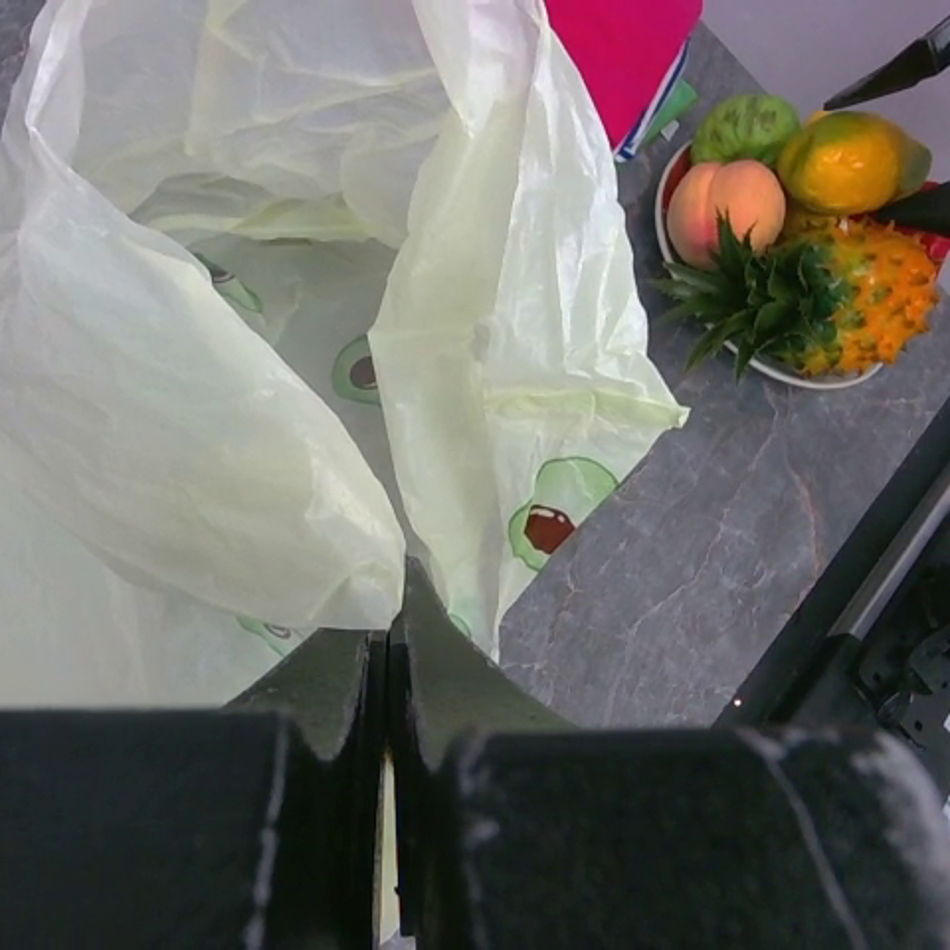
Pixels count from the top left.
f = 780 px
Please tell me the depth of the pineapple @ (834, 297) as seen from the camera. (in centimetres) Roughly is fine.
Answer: 47 centimetres.
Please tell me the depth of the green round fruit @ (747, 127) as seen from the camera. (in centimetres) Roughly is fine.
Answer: 52 centimetres.
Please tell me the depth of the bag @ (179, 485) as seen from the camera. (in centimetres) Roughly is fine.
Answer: 12 centimetres.
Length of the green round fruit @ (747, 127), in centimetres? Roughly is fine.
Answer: 6 centimetres.
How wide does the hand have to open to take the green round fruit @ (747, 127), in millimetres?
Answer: 41 millimetres.
